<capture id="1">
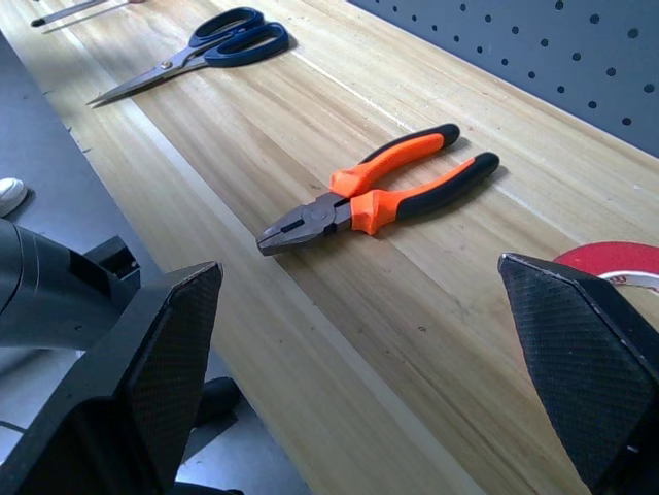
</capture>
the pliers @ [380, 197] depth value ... 240mm
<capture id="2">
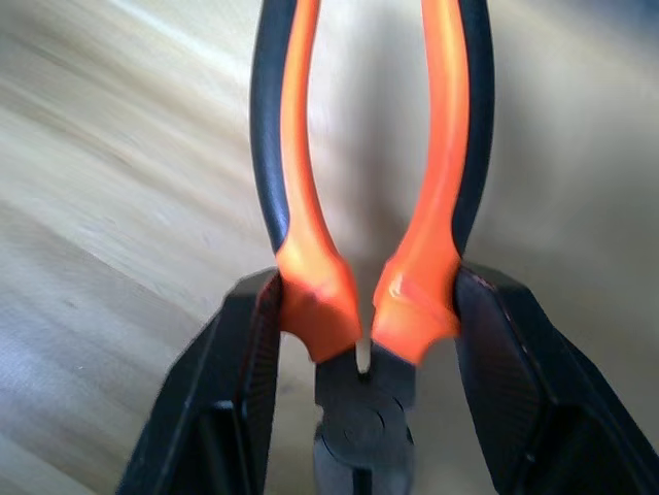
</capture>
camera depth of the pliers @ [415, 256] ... 84mm
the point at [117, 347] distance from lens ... 130mm
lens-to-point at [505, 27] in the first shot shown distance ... 314mm
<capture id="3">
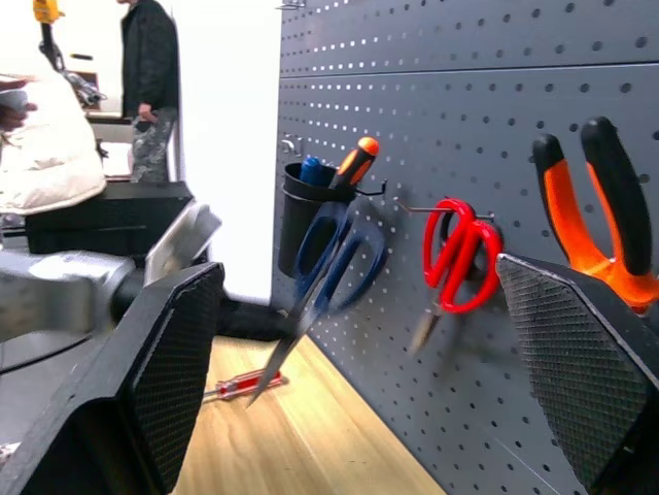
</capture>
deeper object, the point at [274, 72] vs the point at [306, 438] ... The point at [274, 72]
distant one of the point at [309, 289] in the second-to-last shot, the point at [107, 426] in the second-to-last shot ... The point at [107, 426] in the second-to-last shot
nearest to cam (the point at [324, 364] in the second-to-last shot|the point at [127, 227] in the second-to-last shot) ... The point at [324, 364] in the second-to-last shot
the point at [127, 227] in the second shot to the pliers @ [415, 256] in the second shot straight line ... 102mm
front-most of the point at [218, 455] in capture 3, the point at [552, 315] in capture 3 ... The point at [552, 315] in capture 3
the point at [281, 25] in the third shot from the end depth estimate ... 385mm
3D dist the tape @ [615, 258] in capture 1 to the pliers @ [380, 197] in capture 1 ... 129mm
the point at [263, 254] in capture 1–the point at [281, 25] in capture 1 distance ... 267mm
